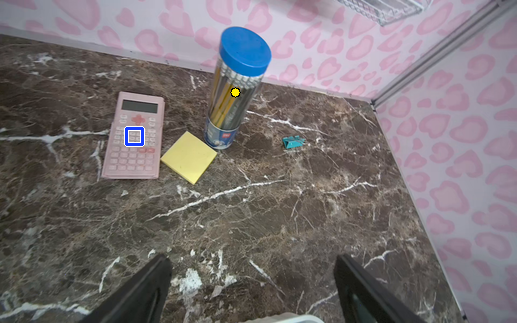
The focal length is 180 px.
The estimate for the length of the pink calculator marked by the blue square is 0.161m.
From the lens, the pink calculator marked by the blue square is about 0.324m away.
